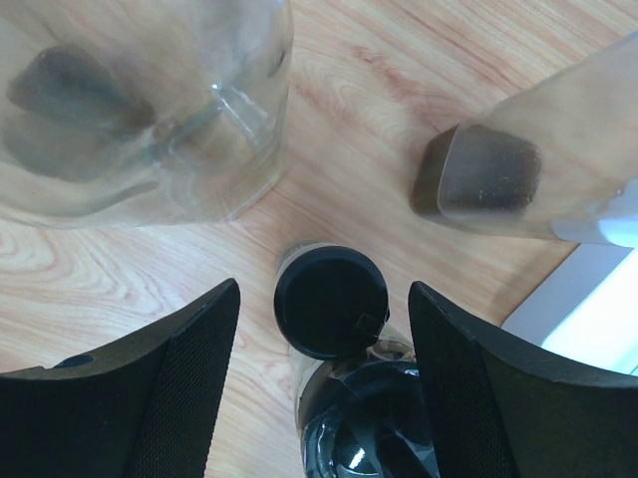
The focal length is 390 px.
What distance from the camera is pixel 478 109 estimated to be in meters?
0.247

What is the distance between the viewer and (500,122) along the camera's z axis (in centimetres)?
15.7

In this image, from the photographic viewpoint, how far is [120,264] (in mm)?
225

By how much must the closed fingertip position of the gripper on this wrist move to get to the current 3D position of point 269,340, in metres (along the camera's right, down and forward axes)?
(-0.033, 0.039, 0.088)

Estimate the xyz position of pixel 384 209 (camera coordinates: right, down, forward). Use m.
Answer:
(0.036, -0.020, 0.242)

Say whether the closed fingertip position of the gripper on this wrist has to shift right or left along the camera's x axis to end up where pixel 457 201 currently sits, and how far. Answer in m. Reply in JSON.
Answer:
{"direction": "right", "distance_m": 0.065}

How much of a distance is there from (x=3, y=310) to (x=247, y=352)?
14.0 centimetres

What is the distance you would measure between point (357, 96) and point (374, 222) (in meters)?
0.078

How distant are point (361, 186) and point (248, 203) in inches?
2.72

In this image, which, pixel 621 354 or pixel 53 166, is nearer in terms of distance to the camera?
pixel 53 166

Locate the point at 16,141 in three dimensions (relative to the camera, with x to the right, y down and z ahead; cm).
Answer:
(-17.1, -5.5, 21.3)

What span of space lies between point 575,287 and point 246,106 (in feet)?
0.725

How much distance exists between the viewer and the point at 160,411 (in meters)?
0.084

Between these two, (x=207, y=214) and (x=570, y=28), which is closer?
(x=207, y=214)

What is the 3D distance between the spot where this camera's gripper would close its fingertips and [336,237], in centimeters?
9.4

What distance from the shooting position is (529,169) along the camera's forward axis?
137mm

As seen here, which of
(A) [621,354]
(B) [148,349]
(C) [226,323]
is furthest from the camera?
(A) [621,354]

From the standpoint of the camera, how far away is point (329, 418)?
0.414 feet

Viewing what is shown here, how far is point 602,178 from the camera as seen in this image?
109 millimetres

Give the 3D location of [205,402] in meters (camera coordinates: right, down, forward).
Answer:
(-0.036, 0.048, 0.115)

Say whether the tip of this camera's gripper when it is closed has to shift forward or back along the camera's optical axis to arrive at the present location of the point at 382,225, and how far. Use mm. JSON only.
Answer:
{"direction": "forward", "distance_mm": 94}

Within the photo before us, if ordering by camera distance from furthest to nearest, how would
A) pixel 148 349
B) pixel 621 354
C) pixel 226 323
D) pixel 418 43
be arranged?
pixel 621 354, pixel 418 43, pixel 226 323, pixel 148 349

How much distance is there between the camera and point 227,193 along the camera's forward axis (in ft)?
0.749

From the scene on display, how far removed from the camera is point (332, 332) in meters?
0.139

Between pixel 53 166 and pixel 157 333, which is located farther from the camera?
pixel 53 166

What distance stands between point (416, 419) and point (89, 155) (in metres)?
0.214

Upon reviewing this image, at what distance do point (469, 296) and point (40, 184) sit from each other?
10.45 inches
